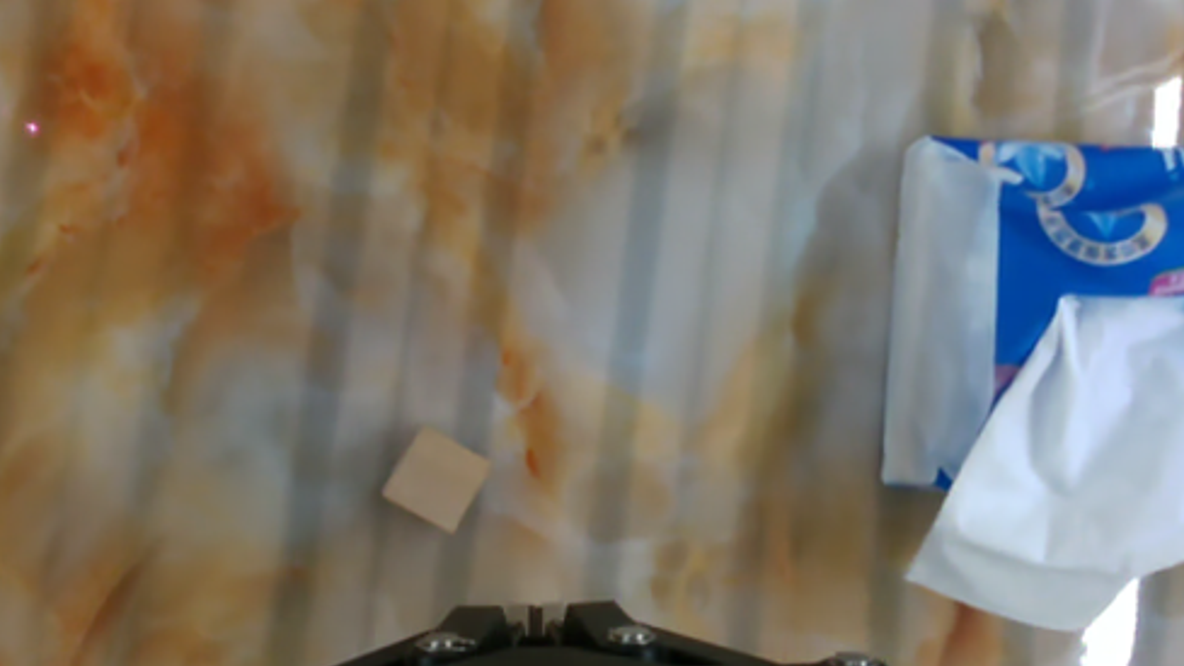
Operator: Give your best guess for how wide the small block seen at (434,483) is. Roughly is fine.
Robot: about 20 mm
